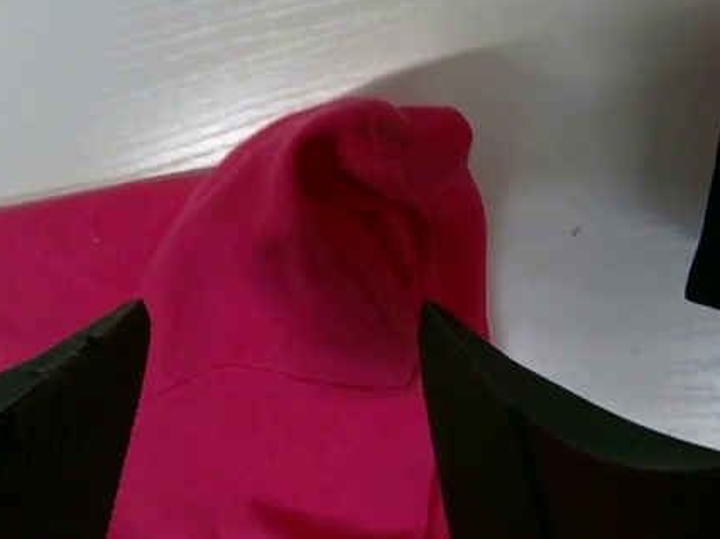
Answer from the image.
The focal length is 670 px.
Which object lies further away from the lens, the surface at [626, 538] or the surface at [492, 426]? The surface at [492, 426].
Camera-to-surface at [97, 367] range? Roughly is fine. ~0.11 meters.
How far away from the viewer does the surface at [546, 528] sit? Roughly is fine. ~0.07 meters.
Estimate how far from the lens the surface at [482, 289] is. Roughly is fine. ~0.19 meters.
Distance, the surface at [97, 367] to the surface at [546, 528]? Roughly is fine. ~0.08 meters.
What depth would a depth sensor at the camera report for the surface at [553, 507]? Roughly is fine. ~0.07 meters.
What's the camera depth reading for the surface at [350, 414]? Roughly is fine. ~0.21 meters.
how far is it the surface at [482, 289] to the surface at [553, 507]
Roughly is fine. ~0.12 meters.
